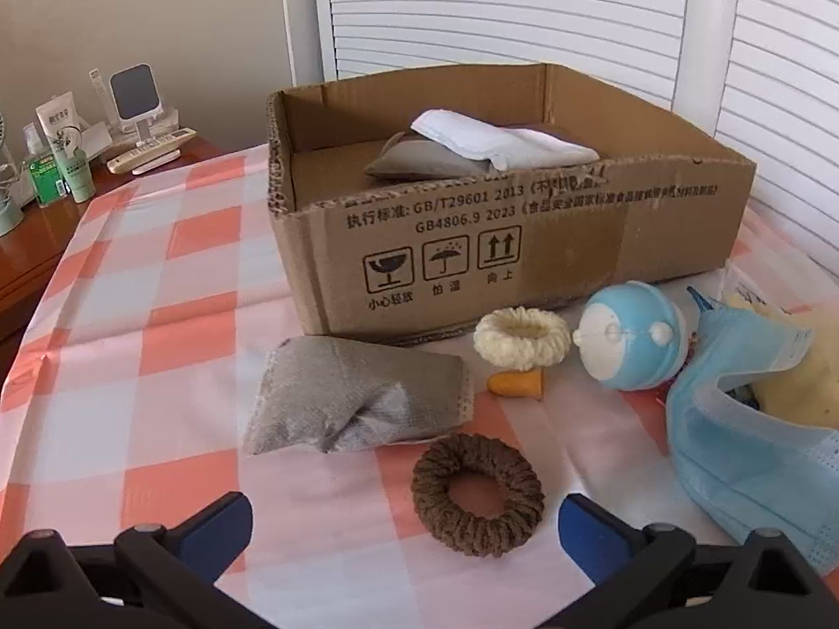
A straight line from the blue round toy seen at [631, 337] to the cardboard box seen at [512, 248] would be 6.3 centimetres long.
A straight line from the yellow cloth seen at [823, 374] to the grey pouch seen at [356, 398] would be 19.4 centimetres long.
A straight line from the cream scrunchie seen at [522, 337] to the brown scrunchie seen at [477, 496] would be 6.7 centimetres long.
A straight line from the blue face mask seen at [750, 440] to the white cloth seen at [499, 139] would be 23.8 centimetres long.
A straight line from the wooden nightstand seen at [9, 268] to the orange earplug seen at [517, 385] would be 58.2 centimetres long.
